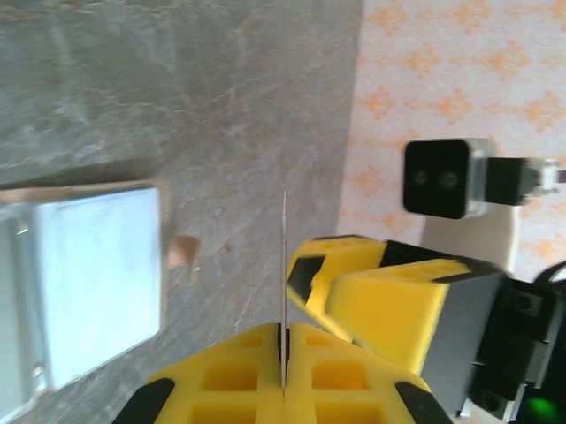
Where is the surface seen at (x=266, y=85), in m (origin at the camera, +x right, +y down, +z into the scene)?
(-0.011, -0.117, 0.318)

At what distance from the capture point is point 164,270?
235 mm

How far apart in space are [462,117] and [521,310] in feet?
1.664

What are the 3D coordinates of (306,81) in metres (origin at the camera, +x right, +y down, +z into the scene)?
(0.032, -0.150, 0.396)

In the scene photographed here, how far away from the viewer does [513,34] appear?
0.521 metres

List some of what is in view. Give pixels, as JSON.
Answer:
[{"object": "card", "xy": [283, 256]}]

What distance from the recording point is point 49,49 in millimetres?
148

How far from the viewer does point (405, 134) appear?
0.612 m

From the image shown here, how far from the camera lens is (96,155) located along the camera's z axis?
0.581 ft

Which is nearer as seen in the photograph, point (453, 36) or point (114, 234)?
point (114, 234)

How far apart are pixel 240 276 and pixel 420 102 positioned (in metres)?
0.454

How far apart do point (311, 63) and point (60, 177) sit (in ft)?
1.041

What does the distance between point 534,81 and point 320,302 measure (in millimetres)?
564

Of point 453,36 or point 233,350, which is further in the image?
point 453,36

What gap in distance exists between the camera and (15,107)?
14.0 cm

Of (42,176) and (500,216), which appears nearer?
(42,176)

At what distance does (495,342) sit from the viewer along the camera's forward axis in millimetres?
145

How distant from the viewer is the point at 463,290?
0.418ft
